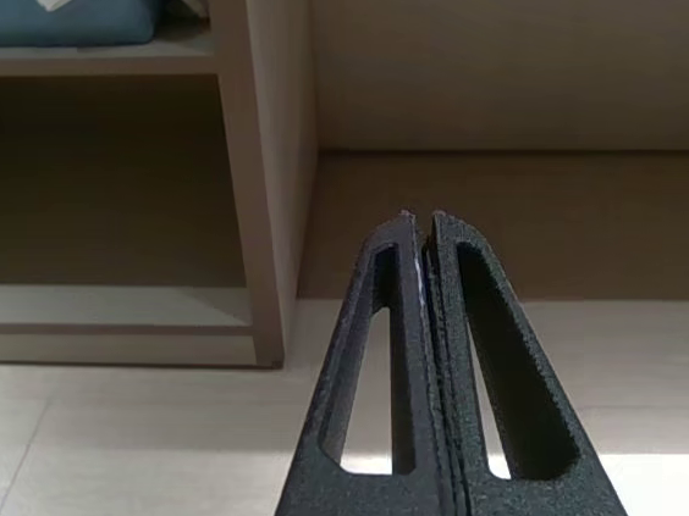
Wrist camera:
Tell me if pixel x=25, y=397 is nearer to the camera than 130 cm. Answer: yes
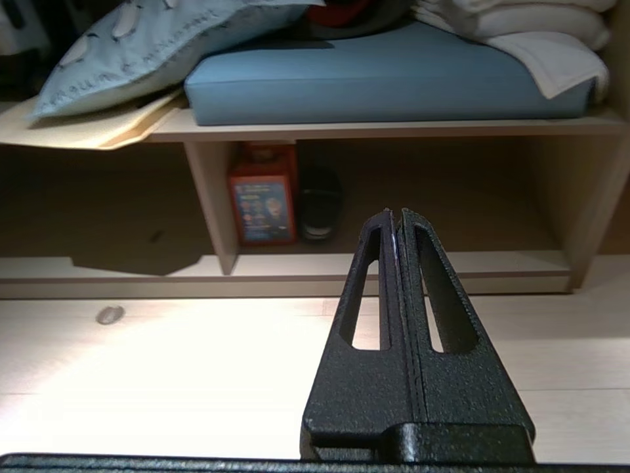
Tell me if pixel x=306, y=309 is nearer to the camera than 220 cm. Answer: yes
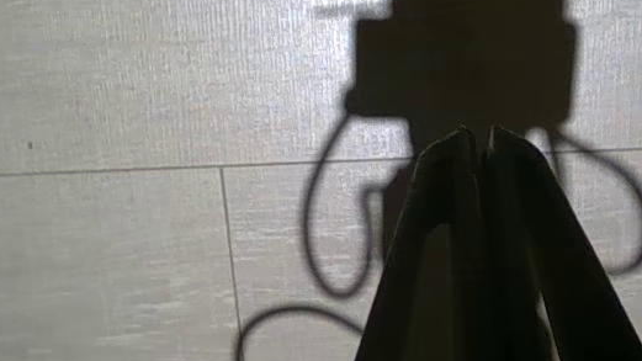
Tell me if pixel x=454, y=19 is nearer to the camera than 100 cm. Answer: yes
